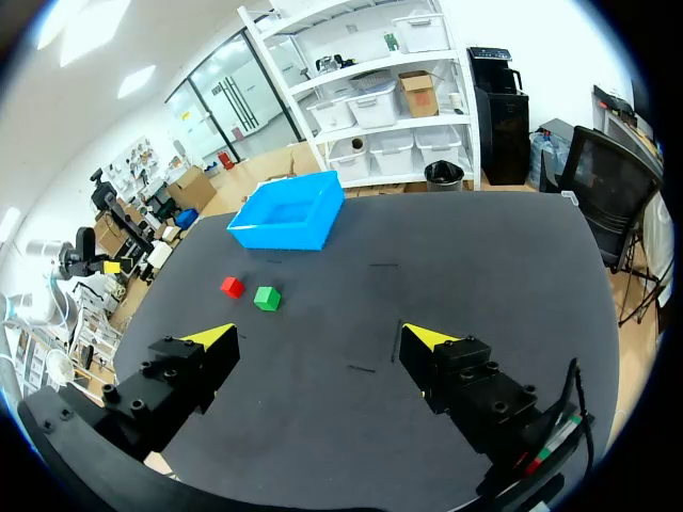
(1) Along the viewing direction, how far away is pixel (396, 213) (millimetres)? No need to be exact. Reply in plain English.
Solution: Approximately 407 mm.
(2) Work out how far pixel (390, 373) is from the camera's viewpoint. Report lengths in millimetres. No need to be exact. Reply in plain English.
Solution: Maybe 228 mm.
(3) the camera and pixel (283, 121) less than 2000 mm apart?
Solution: no
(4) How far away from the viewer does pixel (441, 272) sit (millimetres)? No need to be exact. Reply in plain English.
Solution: It's roughly 291 mm from the lens.
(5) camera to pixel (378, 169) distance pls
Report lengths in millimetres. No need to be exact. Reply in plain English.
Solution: The depth is 1574 mm.
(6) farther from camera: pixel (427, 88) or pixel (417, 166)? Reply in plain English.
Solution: Pixel (417, 166) is the more distant one.
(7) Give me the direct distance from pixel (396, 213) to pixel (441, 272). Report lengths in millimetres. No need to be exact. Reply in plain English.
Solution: 156 mm
